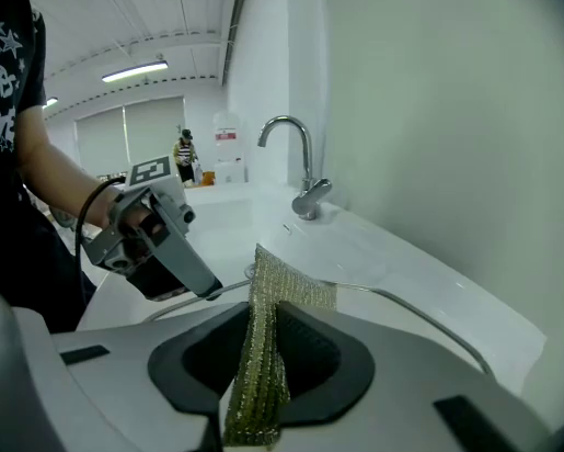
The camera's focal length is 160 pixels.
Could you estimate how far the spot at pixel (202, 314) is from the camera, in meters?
Approximately 0.081 m.
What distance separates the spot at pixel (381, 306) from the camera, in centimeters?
The depth is 23.0 cm.
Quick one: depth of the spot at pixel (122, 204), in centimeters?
12.7 cm or so.
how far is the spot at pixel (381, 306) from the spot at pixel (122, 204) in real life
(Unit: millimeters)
~371 mm
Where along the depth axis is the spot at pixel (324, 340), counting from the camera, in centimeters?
6.6 cm or so.
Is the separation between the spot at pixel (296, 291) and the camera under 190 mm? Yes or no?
Yes
